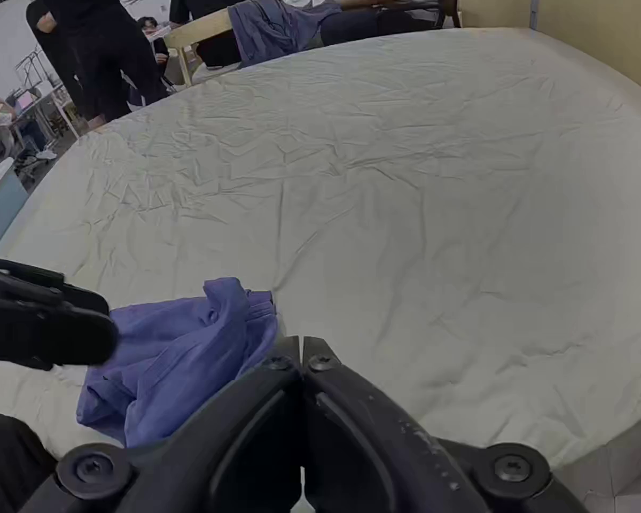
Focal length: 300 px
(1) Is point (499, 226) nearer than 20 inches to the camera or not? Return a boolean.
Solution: true
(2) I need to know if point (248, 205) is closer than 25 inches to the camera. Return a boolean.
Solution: true
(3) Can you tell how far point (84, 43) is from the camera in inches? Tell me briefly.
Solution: I'd estimate 34.2 inches.
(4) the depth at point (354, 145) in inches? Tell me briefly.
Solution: 18.7 inches or so.
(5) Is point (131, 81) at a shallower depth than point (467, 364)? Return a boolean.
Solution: false
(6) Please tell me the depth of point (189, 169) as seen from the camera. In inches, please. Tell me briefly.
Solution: 21.7 inches from the camera.
